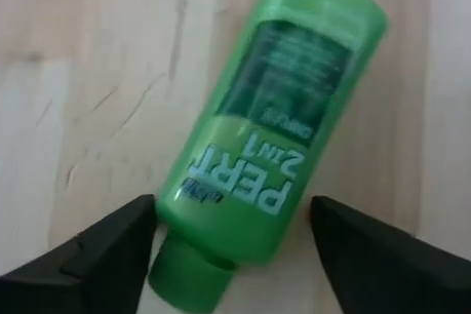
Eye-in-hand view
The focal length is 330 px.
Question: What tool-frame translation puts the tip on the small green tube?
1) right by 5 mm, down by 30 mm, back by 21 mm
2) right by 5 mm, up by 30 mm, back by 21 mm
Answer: 2) right by 5 mm, up by 30 mm, back by 21 mm

